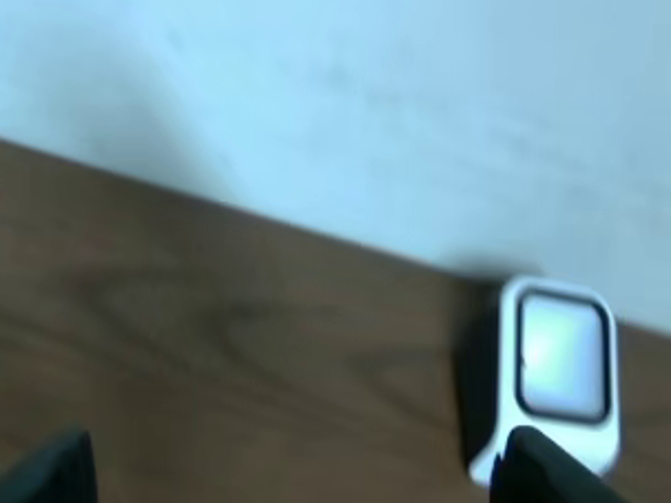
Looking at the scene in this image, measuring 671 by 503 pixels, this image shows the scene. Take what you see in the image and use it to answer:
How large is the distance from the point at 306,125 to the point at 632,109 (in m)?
0.20

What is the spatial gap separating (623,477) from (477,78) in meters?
0.31

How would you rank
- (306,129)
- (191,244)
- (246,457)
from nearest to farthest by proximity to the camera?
(246,457)
(306,129)
(191,244)

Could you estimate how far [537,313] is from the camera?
479 mm

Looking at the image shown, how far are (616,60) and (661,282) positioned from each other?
0.23 meters

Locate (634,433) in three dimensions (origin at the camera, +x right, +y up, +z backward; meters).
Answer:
(0.225, -0.137, -0.564)

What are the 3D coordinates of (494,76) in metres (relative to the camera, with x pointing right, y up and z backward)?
(0.096, 0.106, -0.437)

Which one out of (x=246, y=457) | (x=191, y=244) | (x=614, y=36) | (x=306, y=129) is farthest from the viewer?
(x=191, y=244)

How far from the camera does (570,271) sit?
1.906 feet

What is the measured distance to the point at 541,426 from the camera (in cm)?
45.8

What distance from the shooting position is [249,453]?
447mm

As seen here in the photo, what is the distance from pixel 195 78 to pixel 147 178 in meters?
0.11

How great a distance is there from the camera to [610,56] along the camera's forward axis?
42.0 centimetres

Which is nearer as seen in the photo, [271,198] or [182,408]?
[182,408]

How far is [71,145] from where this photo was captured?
51.0cm

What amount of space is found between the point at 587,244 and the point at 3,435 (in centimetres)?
42.0

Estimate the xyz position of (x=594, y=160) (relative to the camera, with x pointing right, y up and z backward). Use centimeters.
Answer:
(17.2, 6.1, -48.6)

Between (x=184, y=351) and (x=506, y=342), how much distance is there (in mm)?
206

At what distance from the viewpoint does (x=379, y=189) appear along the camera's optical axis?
20.59 inches

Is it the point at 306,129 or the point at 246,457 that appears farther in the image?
the point at 306,129

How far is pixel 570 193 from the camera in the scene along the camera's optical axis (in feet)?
1.68

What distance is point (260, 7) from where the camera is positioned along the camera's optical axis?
410mm
